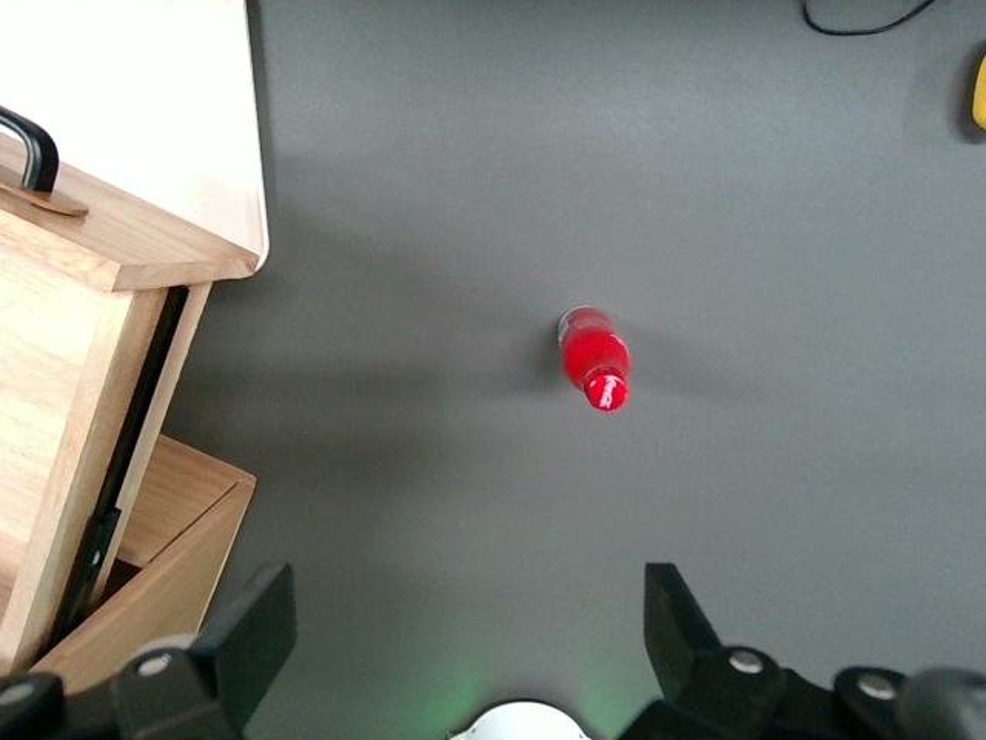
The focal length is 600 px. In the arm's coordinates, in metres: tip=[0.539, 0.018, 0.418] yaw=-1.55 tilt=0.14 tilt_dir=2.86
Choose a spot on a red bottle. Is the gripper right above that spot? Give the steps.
Red bottle: pixel (596, 361)
Spot straight below the gripper: (509, 309)
Offset right in the image ≈ 0.066 m
Offset up in the image ≈ -0.013 m
Image right, in the arm's axes = (cos(yaw), sin(yaw)) = (cos(-1.55), sin(-1.55)) = (0.021, -1.000)
Image up, in the arm's axes = (-sin(yaw), cos(yaw)) = (1.000, 0.021)
Move = offset right × image right + offset up × image up = 0.066 × (0.021, -1.000) + (-0.013) × (1.000, 0.021) = (-0.012, -0.066) m
Target = tip + move = (0.539, 0.018) + (-0.012, -0.066) = (0.527, -0.048) m
Length of the move = √((-0.012)² + (-0.066)²) = 0.067 m
Lined up (within 0.02 m)? 0.067 ≥ 0.02, so no
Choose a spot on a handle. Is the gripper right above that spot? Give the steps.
Handle: pixel (33, 145)
Spot straight below the gripper: (509, 309)
Offset right in the image ≈ -0.230 m
Offset up in the image ≈ 0.130 m
Image right, in the arm's axes = (cos(yaw), sin(yaw)) = (cos(-1.55), sin(-1.55)) = (0.021, -1.000)
Image up, in the arm's axes = (-sin(yaw), cos(yaw)) = (1.000, 0.021)
Move = offset right × image right + offset up × image up = -0.230 × (0.021, -1.000) + 0.130 × (1.000, 0.021) = (0.125, 0.233) m
Target = tip + move = (0.539, 0.018) + (0.125, 0.233) = (0.664, 0.251) m
Length of the move = √(0.125² + 0.233²) = 0.264 m
Lined up (within 0.02 m)? 0.264 ≥ 0.02, so no
